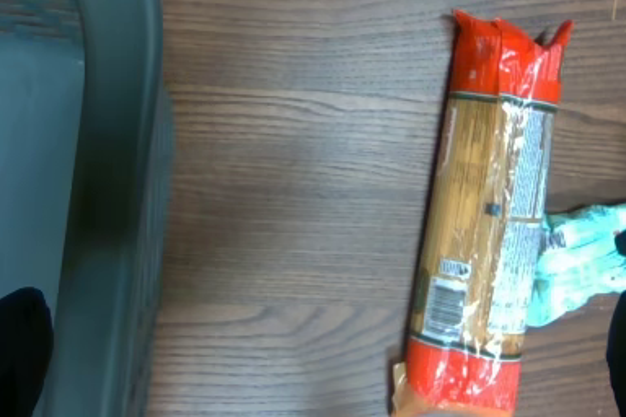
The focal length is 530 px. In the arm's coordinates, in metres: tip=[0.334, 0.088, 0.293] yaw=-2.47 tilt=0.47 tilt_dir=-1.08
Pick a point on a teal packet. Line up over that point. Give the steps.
Teal packet: pixel (582, 266)
Going straight down, the gripper lands at: (281, 178)
Error right in the image ≈ 0.222 m
Error up in the image ≈ -0.061 m
Image right, in the arm's axes = (cos(yaw), sin(yaw)) = (cos(-2.47), sin(-2.47)) = (-0.783, -0.622)
Image up, in the arm's axes = (-sin(yaw), cos(yaw)) = (0.622, -0.783)
Move = error right · image right + error up · image up = 0.222 · (-0.783, -0.622) + (-0.061) · (0.622, -0.783) = (-0.212, -0.090) m
New position = tip + move = (0.334, 0.088) + (-0.212, -0.090) = (0.122, -0.002) m
Distance to move = √((-0.212)² + (-0.090)²) = 0.230 m
Lined up already (within 0.02 m)? 0.230 ≥ 0.02, so no
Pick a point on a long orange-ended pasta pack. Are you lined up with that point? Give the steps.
Long orange-ended pasta pack: pixel (455, 375)
Going straight down, the gripper lands at: (281, 178)
Error right in the image ≈ 0.125 m
Error up in the image ≈ -0.138 m
Image right, in the arm's axes = (cos(yaw), sin(yaw)) = (cos(-2.47), sin(-2.47)) = (-0.783, -0.622)
Image up, in the arm's axes = (-sin(yaw), cos(yaw)) = (0.622, -0.783)
Move = error right · image right + error up · image up = 0.125 · (-0.783, -0.622) + (-0.138) · (0.622, -0.783) = (-0.184, 0.030) m
New position = tip + move = (0.334, 0.088) + (-0.184, 0.030) = (0.150, 0.118) m
Distance to move = √((-0.184)² + 0.030²) = 0.186 m
Lined up (within 0.02 m)? 0.186 ≥ 0.02, so no
